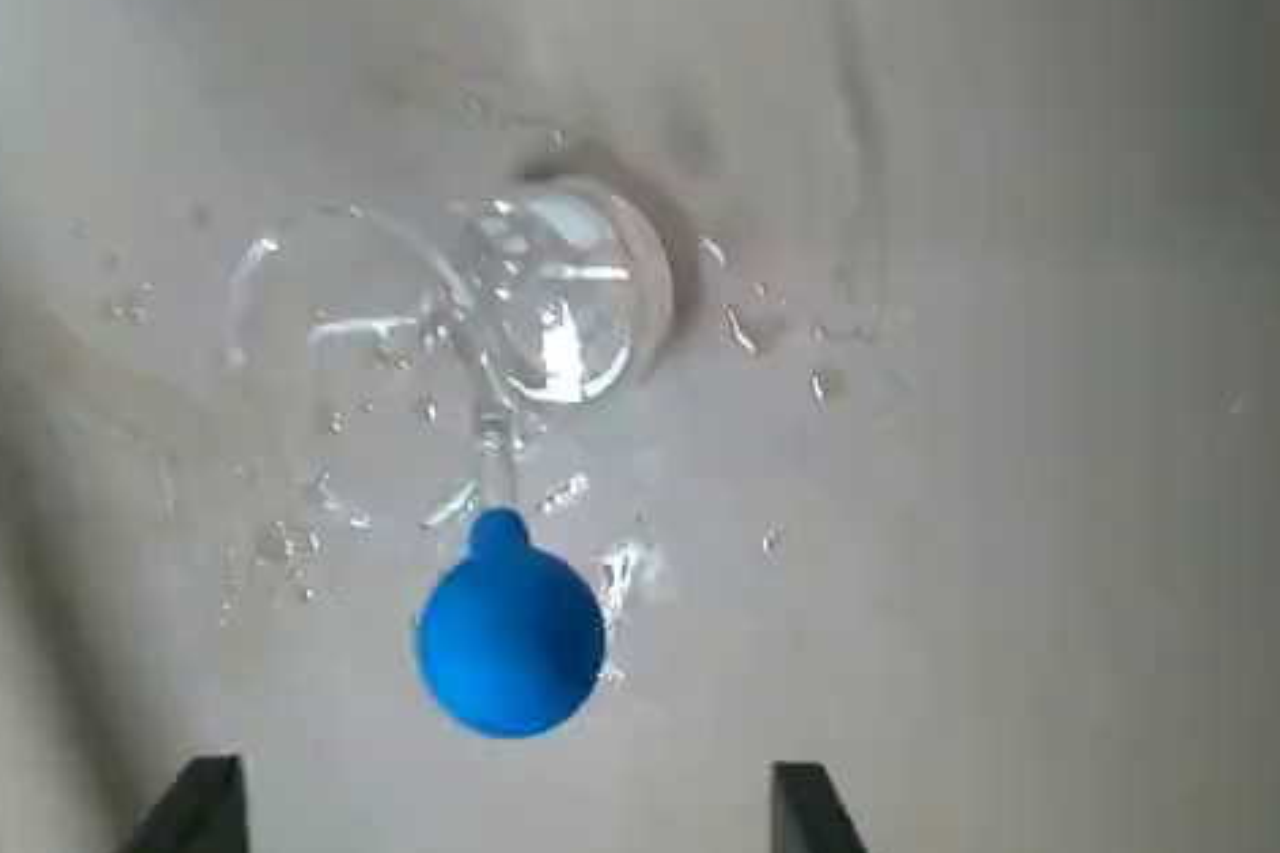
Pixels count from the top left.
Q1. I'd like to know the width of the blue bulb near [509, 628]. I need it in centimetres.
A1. 3.1

